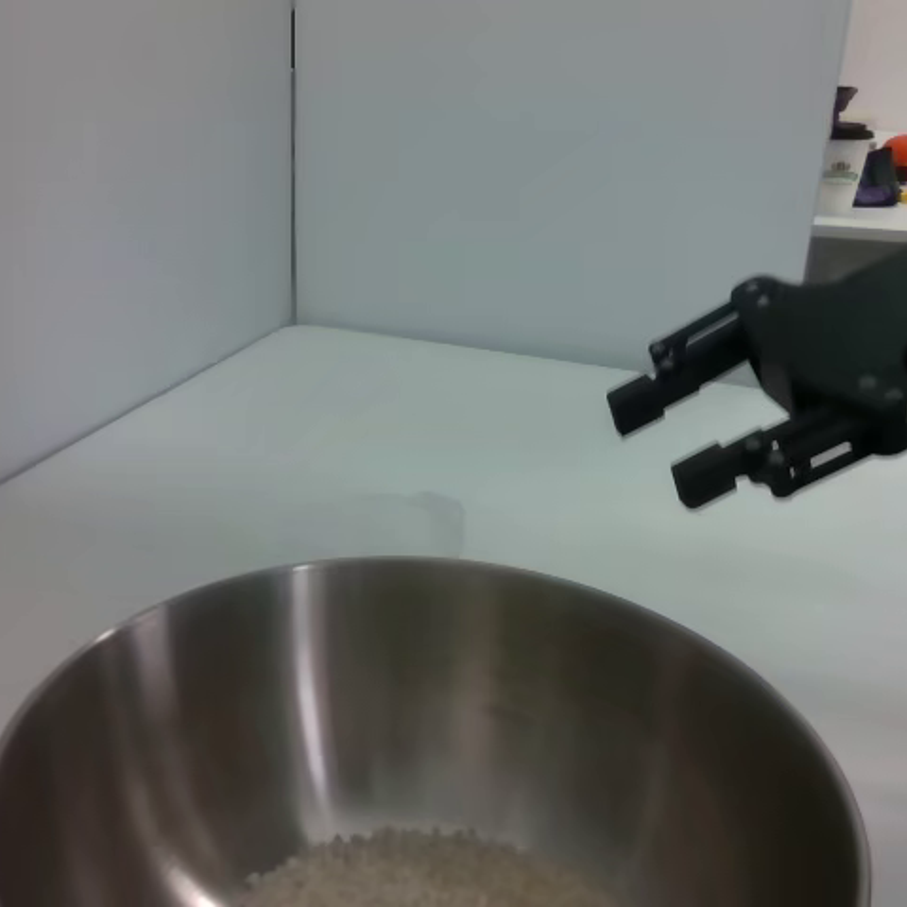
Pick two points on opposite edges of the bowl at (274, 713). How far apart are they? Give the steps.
True size ≈ 21.8 cm
Edge pixels: (6, 733), (813, 733)
Size in the image = 813 − 6 = 807 px
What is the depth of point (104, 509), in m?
0.643
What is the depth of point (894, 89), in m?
2.116
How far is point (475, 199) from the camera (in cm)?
90.0
